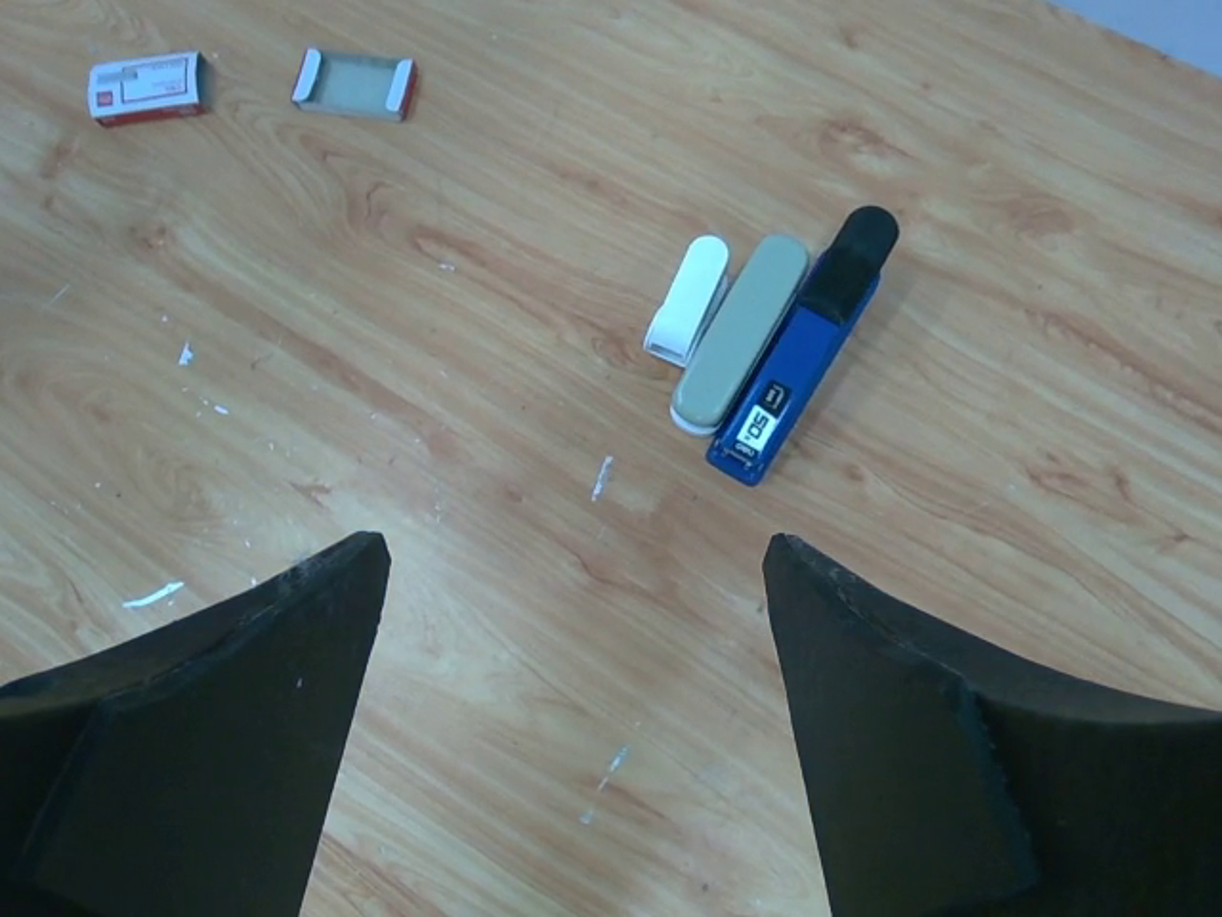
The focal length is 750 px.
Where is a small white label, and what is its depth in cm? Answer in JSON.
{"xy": [757, 428], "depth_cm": 36.8}
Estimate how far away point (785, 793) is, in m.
0.36
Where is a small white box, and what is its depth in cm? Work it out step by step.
Location: (146, 86)
Edges: (89, 96), (199, 82)
Apparent size = sqrt((199 - 89)**2 + (96 - 82)**2) = 111 px
True size ~ 7.0 cm
Depth = focal length * true size / apparent size = 750 * 7.0 / 111 = 47.3 cm
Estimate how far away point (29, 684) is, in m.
0.07
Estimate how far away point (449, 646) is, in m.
0.39
